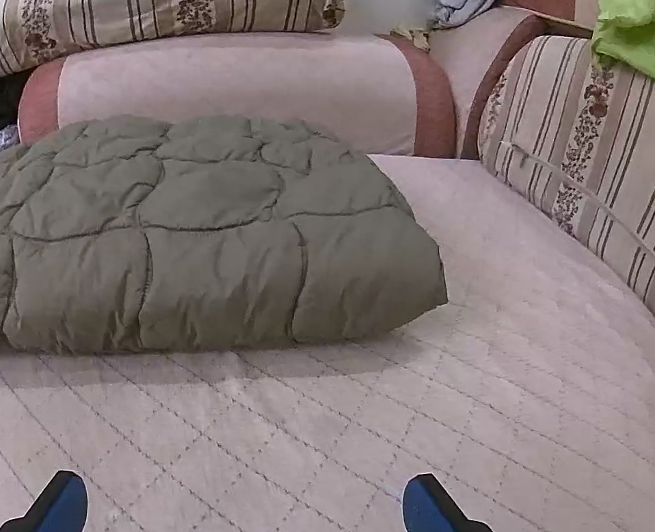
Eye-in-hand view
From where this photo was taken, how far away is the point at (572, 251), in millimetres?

Estimated at 536mm.

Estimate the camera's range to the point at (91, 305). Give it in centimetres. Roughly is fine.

Maybe 23cm.

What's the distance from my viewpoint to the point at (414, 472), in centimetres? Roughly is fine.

I'd say 22cm.

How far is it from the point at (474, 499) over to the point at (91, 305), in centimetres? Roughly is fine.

The distance is about 26cm.

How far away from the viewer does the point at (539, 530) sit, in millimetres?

It's about 196mm away.

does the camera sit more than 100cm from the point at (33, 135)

no

